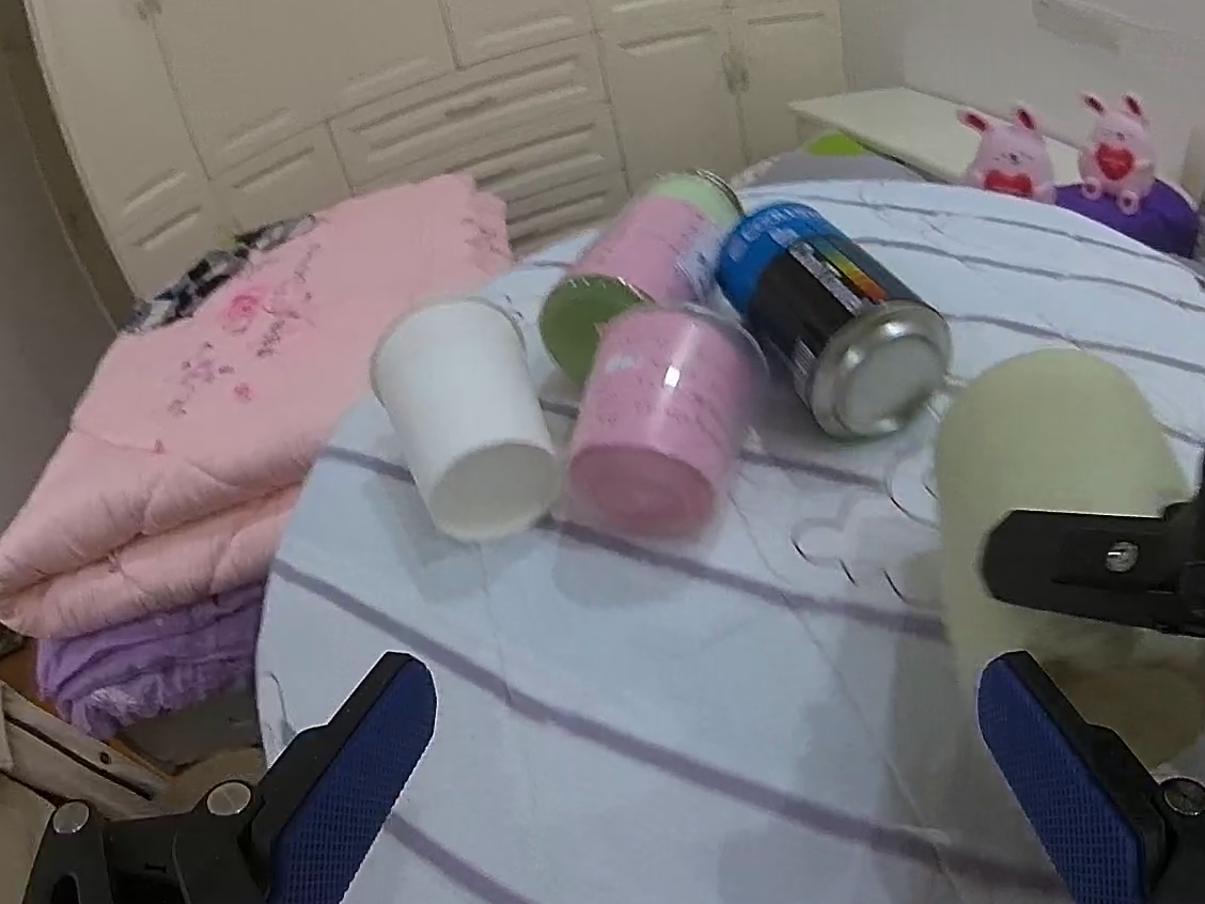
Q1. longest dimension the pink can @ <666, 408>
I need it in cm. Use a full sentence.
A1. In real life, the pink can @ <666, 408> is about 8.6 cm long.

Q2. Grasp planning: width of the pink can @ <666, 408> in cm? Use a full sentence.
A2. The breadth of the pink can @ <666, 408> is about 5.6 cm.

